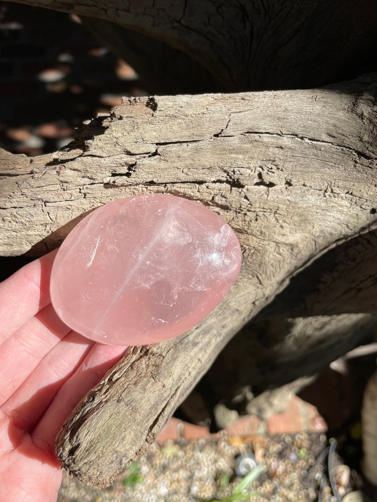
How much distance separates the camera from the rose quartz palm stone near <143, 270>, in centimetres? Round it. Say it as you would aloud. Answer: Eighteen centimetres.
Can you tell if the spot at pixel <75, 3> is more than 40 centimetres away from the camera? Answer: No.
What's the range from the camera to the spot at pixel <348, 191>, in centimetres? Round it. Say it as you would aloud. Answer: Nineteen centimetres.
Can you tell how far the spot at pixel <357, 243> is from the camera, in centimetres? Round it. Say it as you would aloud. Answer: Twenty-one centimetres.
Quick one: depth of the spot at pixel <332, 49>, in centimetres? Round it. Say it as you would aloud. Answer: Twenty-two centimetres.
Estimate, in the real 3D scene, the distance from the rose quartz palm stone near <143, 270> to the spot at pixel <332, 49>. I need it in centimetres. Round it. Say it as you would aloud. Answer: Thirteen centimetres.
